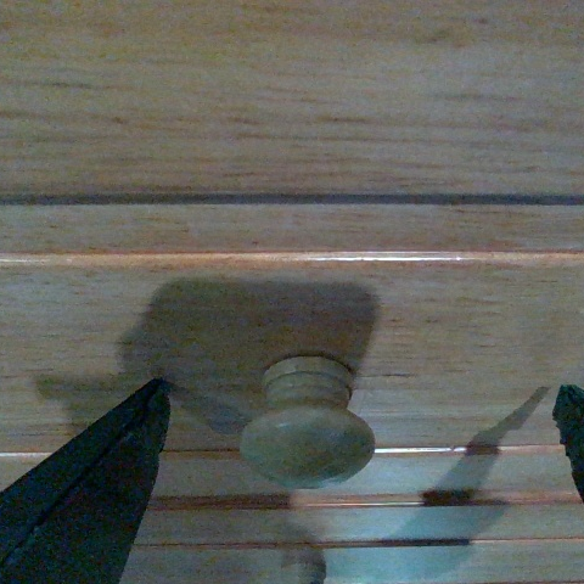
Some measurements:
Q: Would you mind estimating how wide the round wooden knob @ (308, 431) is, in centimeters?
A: around 2.0 cm
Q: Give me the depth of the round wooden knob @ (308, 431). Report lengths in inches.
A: around 3.2 in
